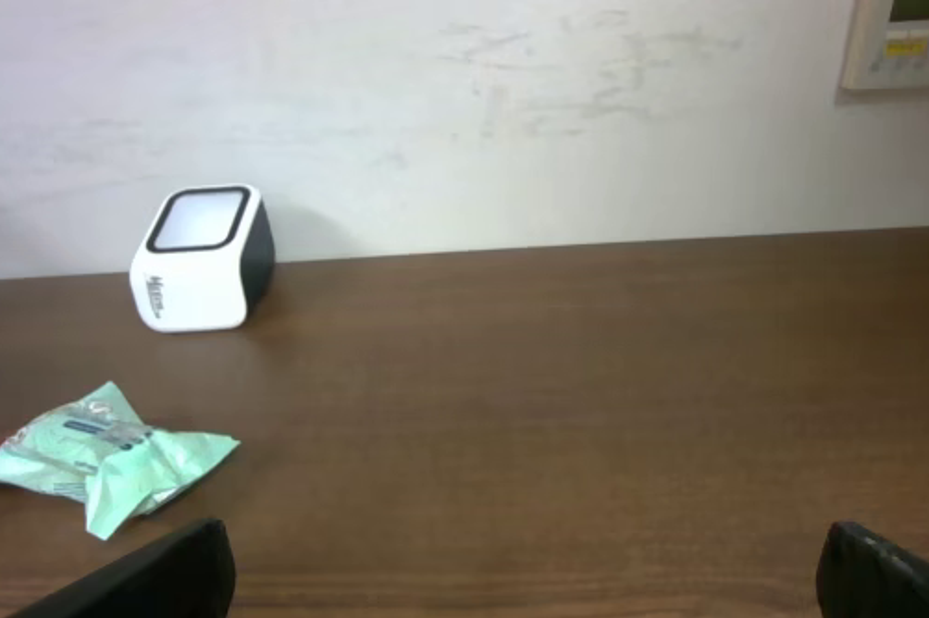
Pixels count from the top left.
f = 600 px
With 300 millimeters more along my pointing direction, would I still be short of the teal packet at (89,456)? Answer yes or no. No
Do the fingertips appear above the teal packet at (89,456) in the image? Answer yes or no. No.
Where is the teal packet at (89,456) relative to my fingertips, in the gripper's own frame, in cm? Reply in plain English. Measured from the fingertips in gripper coordinates, the teal packet at (89,456) lies 23.7 centimeters to the left, 12.6 centimeters down and 19.3 centimeters forward.
